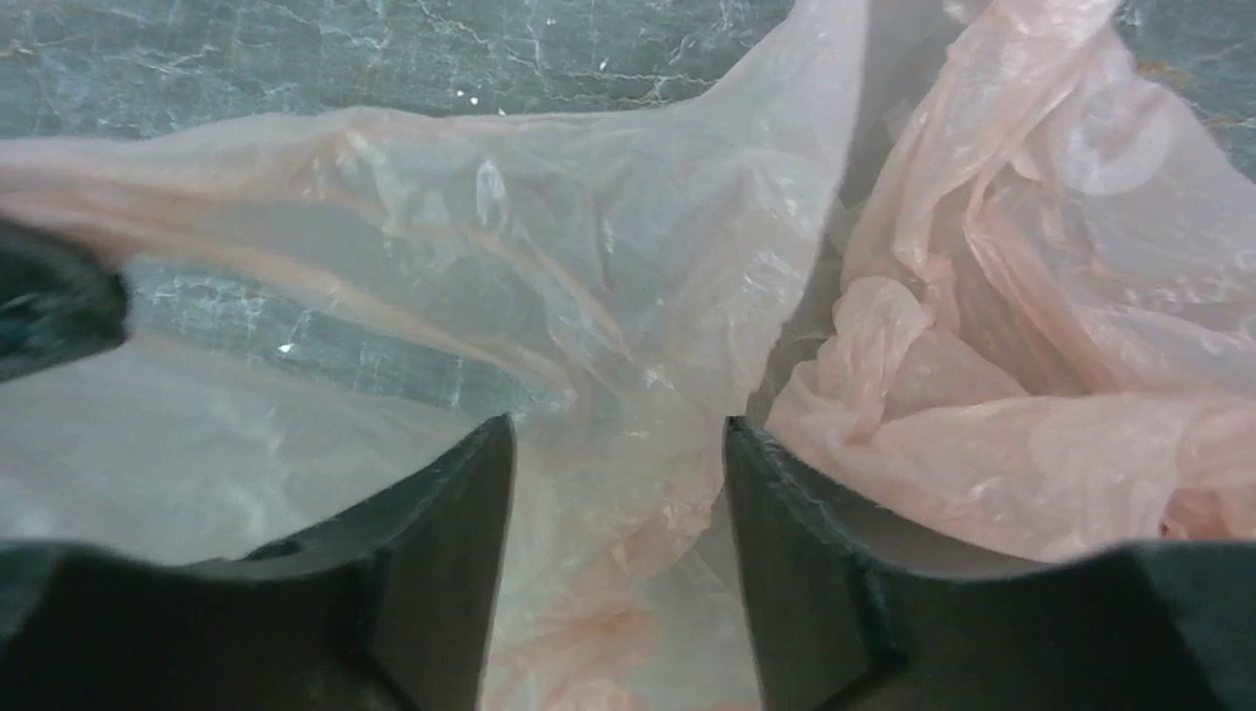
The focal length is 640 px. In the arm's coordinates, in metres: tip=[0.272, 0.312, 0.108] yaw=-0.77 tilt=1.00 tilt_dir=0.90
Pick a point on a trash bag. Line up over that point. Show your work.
Trash bag: pixel (1065, 222)
Spot straight below the gripper: (660, 428)
Gap right in the picture ≈ 0.140 m
Gap up in the picture ≈ 0.069 m
Picture right, in the arm's axes = (cos(yaw), sin(yaw)) = (cos(-0.77), sin(-0.77)) = (0.718, -0.696)
Picture up, in the arm's axes = (-sin(yaw), cos(yaw)) = (0.696, 0.718)
Move = gap right × picture right + gap up × picture up = 0.140 × (0.718, -0.696) + 0.069 × (0.696, 0.718) = (0.149, -0.048) m
New position = tip + move = (0.272, 0.312) + (0.149, -0.048) = (0.421, 0.264) m
Distance to move = √(0.149² + (-0.048)²) = 0.157 m
Lined up before moving (within 0.02 m)? 0.157 ≥ 0.02, so no
